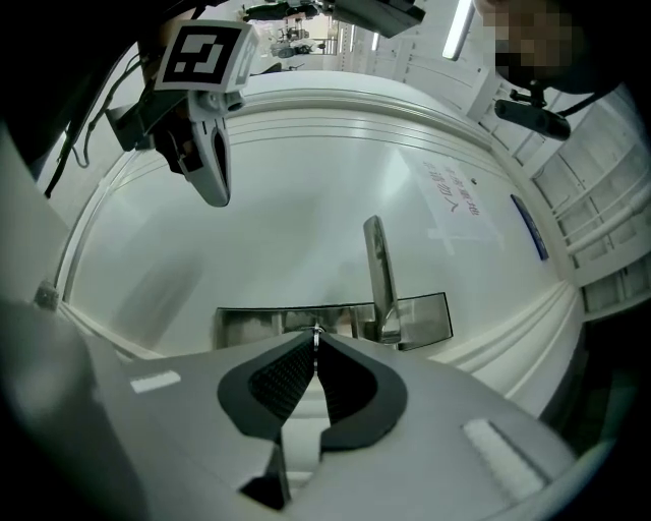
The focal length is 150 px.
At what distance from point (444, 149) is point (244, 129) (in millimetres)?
706

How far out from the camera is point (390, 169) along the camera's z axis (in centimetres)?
31.3

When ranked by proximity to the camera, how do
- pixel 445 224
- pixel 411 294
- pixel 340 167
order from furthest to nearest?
1. pixel 340 167
2. pixel 445 224
3. pixel 411 294

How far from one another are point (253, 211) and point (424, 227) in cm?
30.7

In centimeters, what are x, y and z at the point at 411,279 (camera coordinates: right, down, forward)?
(13.0, 3.4, 20.9)

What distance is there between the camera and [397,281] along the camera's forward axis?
8.14 inches

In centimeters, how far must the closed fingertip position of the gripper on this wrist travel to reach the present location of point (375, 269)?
8.2

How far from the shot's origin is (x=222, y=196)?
0.161m

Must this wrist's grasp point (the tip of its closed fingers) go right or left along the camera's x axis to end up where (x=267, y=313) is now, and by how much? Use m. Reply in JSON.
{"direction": "left", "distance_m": 0.065}

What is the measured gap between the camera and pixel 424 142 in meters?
0.405

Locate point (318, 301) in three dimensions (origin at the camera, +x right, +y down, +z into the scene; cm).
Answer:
(-0.7, 5.8, 19.2)

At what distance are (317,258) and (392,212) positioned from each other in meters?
0.161

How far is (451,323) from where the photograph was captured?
180 millimetres

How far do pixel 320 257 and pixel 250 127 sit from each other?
52.4cm

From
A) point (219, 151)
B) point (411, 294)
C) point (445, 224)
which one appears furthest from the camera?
point (445, 224)

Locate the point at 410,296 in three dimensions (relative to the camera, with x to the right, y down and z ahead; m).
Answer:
(0.123, 0.057, 0.198)

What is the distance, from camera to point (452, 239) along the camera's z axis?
243 millimetres

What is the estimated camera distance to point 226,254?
213mm

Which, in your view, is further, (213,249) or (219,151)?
(213,249)

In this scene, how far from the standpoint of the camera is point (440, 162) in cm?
35.9

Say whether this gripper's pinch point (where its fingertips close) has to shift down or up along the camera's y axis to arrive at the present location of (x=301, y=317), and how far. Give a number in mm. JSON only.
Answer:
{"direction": "down", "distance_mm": 23}

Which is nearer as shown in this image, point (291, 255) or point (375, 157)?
point (291, 255)

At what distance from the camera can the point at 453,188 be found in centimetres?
30.8

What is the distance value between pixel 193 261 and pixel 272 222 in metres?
0.146

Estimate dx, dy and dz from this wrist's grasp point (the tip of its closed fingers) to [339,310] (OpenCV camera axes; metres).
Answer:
(0.026, 0.015, 0.079)

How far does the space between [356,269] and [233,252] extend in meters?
0.186
